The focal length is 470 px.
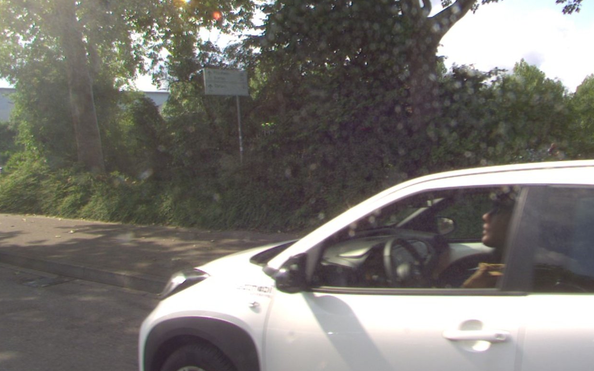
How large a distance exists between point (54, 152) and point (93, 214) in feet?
15.8

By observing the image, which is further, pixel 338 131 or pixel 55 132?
pixel 55 132

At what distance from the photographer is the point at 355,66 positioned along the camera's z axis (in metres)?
9.36

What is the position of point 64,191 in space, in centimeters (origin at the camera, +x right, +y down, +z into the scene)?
(-668, 15, 1475)

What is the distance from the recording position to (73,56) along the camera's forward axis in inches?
619

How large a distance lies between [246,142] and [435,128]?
5717 millimetres

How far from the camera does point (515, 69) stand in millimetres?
41446

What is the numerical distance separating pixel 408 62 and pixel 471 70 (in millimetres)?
1644

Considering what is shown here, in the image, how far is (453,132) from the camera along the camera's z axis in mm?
8200

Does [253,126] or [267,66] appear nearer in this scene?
[267,66]

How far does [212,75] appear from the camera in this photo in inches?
388

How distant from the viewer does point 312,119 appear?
9416 mm

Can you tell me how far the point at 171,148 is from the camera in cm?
1225

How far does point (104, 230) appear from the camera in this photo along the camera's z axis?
1082 centimetres

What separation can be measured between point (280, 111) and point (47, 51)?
12.4 m

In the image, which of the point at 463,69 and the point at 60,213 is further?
the point at 60,213

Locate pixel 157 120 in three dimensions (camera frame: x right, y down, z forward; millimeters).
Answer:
(-3806, -1755, 13591)

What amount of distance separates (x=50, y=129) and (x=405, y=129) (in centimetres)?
1359

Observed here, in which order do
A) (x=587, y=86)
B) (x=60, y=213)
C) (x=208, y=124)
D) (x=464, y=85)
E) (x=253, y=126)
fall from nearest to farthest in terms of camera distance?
(x=464, y=85) → (x=208, y=124) → (x=253, y=126) → (x=60, y=213) → (x=587, y=86)

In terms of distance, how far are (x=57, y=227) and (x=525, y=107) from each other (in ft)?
34.3

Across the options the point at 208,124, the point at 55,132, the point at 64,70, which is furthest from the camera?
the point at 64,70

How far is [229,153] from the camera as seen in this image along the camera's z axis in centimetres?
1104

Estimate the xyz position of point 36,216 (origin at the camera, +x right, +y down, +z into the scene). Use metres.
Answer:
(-7.09, 0.81, 14.07)
